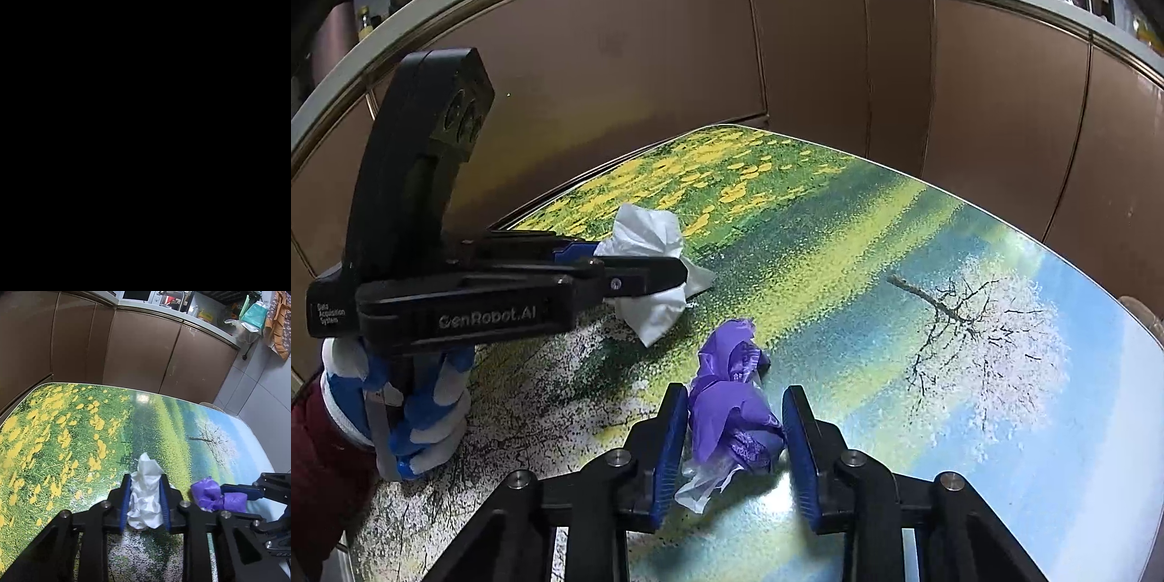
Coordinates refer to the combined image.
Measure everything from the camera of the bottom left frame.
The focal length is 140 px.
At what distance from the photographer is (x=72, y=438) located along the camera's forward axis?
6.42 inches

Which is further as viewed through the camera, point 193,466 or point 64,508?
point 193,466

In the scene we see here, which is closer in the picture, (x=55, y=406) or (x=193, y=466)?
(x=193, y=466)

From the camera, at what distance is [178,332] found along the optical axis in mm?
698

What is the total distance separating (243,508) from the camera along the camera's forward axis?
102 millimetres

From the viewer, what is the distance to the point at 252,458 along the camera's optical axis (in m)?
0.231

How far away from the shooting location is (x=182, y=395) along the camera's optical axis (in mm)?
1023

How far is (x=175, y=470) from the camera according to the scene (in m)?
0.166

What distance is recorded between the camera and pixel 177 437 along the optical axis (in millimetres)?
212

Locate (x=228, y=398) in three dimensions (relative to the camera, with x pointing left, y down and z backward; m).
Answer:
(-0.594, -0.280, -0.835)

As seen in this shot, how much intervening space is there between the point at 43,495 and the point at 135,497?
9.7 cm

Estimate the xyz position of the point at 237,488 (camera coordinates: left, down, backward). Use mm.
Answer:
(-106, 59, -124)

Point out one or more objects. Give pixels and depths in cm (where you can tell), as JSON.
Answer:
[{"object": "crumpled white tissue", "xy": [146, 492], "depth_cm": 10.3}, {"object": "tiled floor", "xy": [281, 392]}, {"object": "table", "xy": [58, 436], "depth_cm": 15.8}]

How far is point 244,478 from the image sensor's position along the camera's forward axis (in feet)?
0.600

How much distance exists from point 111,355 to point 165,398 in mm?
792

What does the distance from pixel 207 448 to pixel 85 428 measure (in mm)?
192

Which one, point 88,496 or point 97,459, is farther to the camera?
point 97,459

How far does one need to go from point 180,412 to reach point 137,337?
79.0cm
